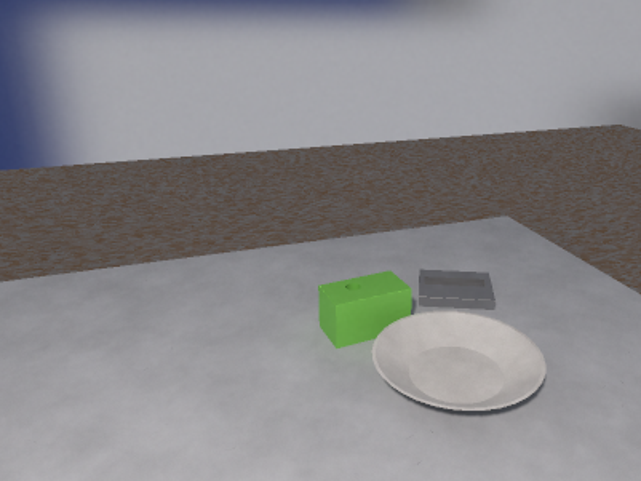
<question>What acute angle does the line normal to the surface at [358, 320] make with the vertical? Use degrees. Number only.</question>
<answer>90</answer>
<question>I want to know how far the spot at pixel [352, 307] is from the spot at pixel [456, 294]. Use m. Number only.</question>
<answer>0.138</answer>
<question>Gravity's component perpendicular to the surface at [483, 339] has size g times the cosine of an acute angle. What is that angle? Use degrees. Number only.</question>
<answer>33</answer>
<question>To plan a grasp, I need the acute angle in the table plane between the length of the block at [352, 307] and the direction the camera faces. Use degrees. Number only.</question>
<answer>69</answer>
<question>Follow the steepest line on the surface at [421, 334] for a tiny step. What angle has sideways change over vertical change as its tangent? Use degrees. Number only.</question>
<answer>56</answer>
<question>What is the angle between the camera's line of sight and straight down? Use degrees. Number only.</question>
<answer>67</answer>
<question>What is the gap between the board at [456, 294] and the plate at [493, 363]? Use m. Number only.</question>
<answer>0.049</answer>
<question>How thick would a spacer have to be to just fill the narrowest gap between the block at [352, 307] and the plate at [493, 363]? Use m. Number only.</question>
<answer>0.010</answer>
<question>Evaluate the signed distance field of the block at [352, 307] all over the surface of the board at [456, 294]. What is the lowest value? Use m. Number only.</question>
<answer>0.031</answer>
